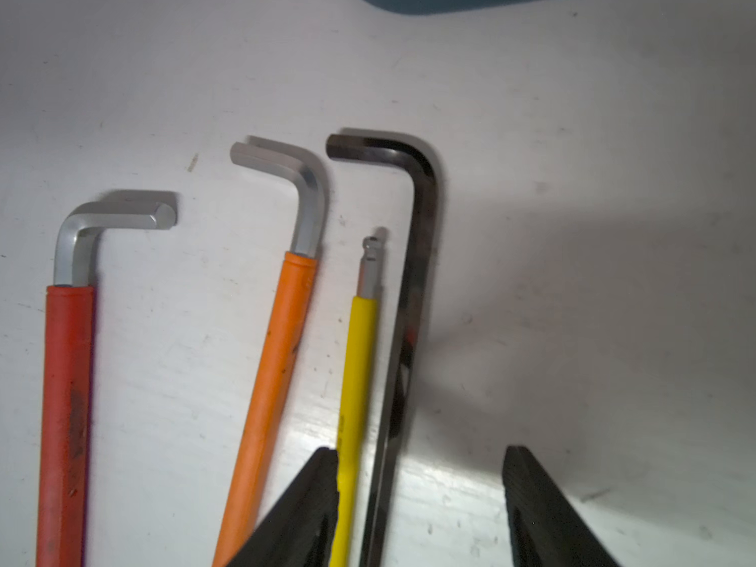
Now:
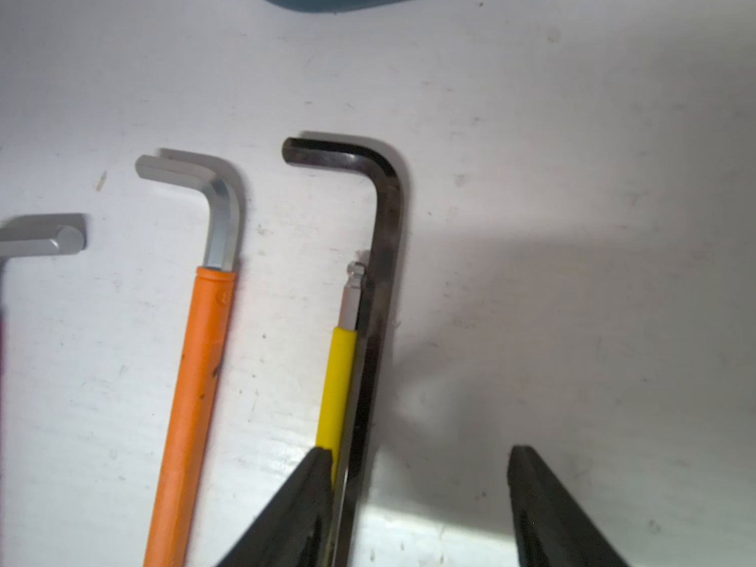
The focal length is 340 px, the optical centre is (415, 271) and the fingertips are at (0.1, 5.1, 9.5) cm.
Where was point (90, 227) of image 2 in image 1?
[181, 205]
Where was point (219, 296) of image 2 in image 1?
[303, 280]
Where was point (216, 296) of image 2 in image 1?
[301, 280]
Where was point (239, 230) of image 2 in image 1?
[323, 220]
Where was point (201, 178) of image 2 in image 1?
[291, 167]
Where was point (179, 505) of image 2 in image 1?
[257, 465]
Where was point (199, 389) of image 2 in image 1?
[281, 364]
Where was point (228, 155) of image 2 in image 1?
[312, 147]
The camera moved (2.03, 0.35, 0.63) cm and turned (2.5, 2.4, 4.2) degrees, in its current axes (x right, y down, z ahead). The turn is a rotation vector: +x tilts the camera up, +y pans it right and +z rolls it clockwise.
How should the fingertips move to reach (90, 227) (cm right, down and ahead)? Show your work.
Same point in image 1: (181, 205)
Lens distortion: small
Without the rotation = (181, 205) rotated by (-2.5, -2.4, -4.2) degrees = (157, 237)
Shift in x = 157 - 90 = 67 px
Pixels from centre = 157 - 415 = -258 px
Depth = (focal length * move right - pixels from centre * move ahead) / shift = (340 * 2.03 - (-258) * 0.63) / 67 = (690.2 - (-162.54)) / 67 = 852.74 / 67 = 12.7 cm
Right of the camera ~ -12.2 cm
Down from the camera ~ -1.5 cm
From the fingertips = (right, down, depth) - fingertips = (-12.2, -1.5, 12.7) - (0.1, 5.1, 9.5) = (-12.3, -6.6, 3.2) cm
Between the fingers? no
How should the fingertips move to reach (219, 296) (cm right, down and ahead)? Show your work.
Same point in image 1: (303, 280)
Lens distortion: small
Without the rotation = (303, 280) rotated by (-2.5, -2.4, -4.2) degrees = (288, 304)
Shift in x = 288 - 219 = 69 px
Pixels from centre = 288 - 415 = -127 px
Depth = (focal length * move right - pixels from centre * move ahead) / shift = (340 * 2.03 - (-127) * 0.63) / 69 = (690.2 - (-80.01)) / 69 = 770.21 / 69 = 11.2 cm
Right of the camera = (x - centre x) * depth / focal length = (219 - 415) * 11.2 / 340 = -6.5 cm
Down from the camera = (y - centre y) * depth / focal length = (296 - 271) * 11.2 / 340 = 0.8 cm
From the fingertips = (right, down, depth) - fingertips = (-6.5, 0.8, 11.2) - (0.1, 5.1, 9.5) = (-6.6, -4.3, 1.7) cm
Between the fingers? no
